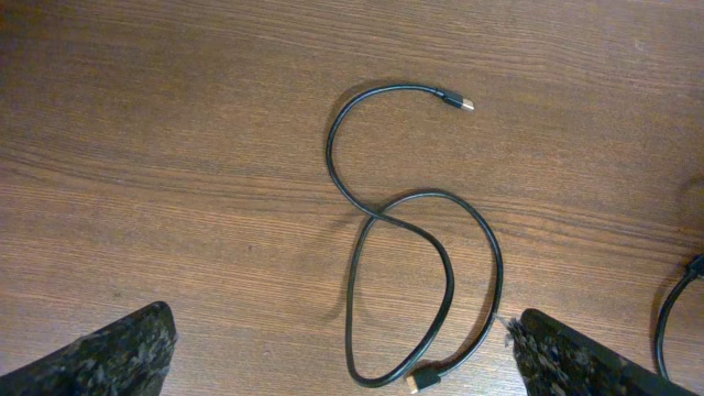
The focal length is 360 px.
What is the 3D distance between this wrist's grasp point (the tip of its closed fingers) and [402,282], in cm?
23.2

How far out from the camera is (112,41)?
35.3 cm

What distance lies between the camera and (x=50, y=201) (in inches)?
12.66

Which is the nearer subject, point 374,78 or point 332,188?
point 332,188

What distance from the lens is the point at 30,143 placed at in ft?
1.085

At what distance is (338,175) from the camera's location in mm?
335

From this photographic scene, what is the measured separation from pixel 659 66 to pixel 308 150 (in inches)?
14.70

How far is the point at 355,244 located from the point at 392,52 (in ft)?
0.646

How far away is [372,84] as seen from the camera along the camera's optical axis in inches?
13.92

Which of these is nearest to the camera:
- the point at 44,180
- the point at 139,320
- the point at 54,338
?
the point at 139,320

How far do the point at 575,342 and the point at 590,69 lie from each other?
387mm

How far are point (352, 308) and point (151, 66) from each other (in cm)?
30.3

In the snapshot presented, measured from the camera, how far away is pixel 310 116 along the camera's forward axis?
1.133 feet

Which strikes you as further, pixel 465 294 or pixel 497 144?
pixel 497 144

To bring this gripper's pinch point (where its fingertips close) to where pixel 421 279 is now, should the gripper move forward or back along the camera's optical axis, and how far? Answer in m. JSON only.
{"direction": "forward", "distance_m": 0.225}

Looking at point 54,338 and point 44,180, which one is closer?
point 54,338

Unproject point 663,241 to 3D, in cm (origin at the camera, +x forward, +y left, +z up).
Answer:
(33.3, -29.3, -4.0)

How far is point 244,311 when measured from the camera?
310 mm

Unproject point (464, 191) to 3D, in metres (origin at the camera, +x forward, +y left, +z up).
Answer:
(0.336, -0.105, 0.006)

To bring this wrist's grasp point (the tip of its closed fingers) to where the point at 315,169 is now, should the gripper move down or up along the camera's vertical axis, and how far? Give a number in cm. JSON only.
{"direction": "up", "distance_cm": 6.1}

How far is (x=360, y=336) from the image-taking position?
1.017 feet

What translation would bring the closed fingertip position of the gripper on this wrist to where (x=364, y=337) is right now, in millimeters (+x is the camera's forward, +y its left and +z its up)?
(215, -11, -87)

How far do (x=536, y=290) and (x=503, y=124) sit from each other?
0.160 metres

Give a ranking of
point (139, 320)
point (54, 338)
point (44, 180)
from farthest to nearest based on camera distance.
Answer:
point (44, 180) > point (54, 338) > point (139, 320)

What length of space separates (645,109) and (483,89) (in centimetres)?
16.7

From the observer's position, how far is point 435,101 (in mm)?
353

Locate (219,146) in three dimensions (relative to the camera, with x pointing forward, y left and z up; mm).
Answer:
(336, 126, 49)
